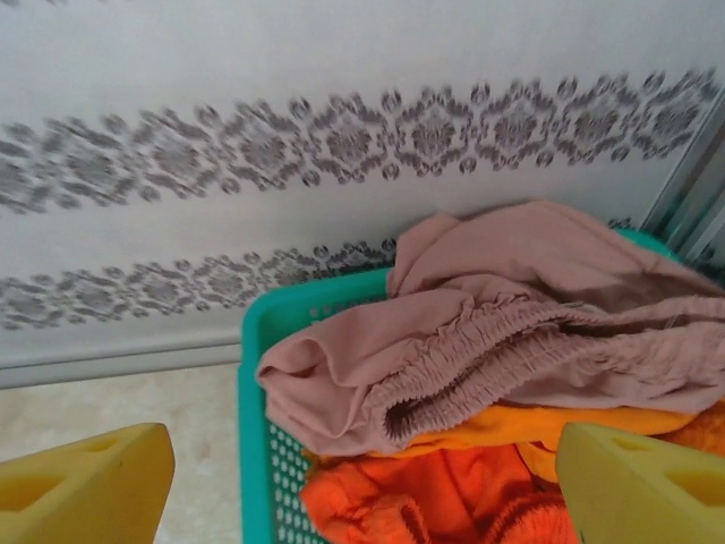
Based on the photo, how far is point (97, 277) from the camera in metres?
0.38

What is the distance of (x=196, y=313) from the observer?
0.43m

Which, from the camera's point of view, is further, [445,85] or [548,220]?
[548,220]

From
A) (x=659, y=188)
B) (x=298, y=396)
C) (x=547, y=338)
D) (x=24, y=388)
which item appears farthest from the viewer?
(x=24, y=388)

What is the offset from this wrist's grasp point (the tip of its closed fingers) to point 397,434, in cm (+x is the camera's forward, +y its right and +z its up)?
(15.3, 1.8, -5.2)

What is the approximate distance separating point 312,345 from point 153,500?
198mm

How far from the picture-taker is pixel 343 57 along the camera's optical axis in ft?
0.87

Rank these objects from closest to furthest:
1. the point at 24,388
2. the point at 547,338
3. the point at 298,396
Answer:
1. the point at 547,338
2. the point at 298,396
3. the point at 24,388

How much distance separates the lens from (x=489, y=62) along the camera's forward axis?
0.911 feet

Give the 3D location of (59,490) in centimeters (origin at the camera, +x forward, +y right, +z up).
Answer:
(6.4, -4.4, -3.1)

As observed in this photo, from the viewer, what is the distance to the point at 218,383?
41.6 centimetres

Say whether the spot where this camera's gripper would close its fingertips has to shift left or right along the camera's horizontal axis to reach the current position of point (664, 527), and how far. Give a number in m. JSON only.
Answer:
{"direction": "right", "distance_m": 0.042}

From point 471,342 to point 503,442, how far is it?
5.8cm

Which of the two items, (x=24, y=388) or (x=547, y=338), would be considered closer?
(x=547, y=338)

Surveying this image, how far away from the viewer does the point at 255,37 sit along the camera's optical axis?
252 mm

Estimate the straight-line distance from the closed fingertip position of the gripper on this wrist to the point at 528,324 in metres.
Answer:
0.17

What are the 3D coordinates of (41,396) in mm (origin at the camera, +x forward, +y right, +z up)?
(412, -300, -111)

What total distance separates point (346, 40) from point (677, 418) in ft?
0.99

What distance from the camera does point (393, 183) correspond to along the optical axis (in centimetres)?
34.1

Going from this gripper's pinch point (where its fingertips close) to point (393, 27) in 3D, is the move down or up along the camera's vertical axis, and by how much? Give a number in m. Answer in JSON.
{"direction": "up", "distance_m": 0.180}

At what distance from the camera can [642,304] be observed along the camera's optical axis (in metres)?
0.31

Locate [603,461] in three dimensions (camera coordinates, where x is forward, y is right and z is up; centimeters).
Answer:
(7.8, 4.2, -3.3)

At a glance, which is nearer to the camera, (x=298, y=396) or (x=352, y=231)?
(x=298, y=396)

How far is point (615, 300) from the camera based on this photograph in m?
0.30

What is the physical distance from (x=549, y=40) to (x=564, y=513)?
0.28 m

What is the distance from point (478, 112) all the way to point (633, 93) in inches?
4.26

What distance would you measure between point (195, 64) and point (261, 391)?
207 millimetres
